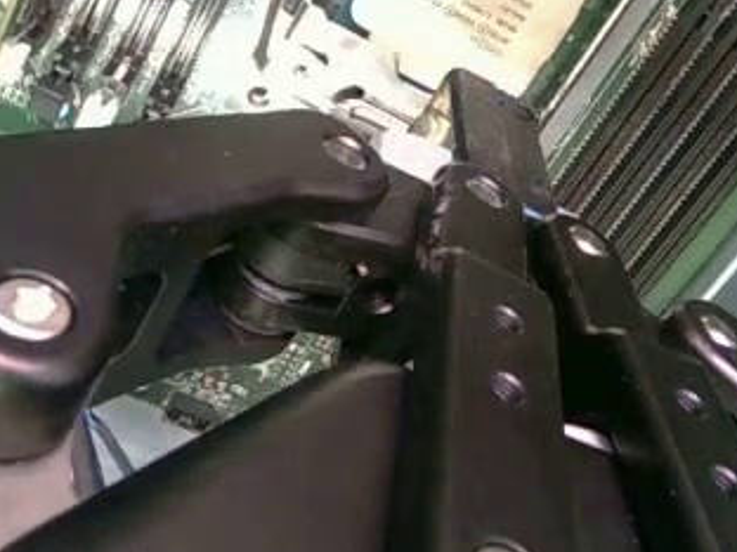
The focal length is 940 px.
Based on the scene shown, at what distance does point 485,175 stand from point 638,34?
3.85 inches

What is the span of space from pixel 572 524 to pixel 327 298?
0.049 m

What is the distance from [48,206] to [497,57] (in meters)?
0.139

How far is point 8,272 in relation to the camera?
72 millimetres

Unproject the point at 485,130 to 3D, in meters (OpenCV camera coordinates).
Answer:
(0.019, -0.023, 0.146)

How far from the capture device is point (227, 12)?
0.662ft

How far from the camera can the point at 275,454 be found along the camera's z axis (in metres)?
0.075

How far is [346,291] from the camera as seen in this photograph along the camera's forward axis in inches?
4.49

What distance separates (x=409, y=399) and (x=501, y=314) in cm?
1.5

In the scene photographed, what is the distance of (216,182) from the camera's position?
0.095m

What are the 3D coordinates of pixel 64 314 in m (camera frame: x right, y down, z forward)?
(-0.023, 0.003, 0.072)

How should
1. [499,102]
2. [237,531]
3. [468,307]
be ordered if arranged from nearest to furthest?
[237,531], [468,307], [499,102]

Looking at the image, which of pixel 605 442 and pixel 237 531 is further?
pixel 605 442

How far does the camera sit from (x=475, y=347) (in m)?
0.087

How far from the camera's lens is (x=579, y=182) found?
22.5 cm

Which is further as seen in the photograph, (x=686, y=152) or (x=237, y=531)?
(x=686, y=152)

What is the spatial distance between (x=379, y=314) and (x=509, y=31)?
10.5 cm

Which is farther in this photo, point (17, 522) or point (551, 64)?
point (551, 64)

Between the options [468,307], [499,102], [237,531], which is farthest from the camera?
[499,102]

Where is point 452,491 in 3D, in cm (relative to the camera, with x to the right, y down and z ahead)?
(0.6, 1.6, 7.0)

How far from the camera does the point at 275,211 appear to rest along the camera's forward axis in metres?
0.101

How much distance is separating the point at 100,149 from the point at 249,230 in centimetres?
2.1

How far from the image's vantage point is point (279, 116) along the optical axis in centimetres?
11.1
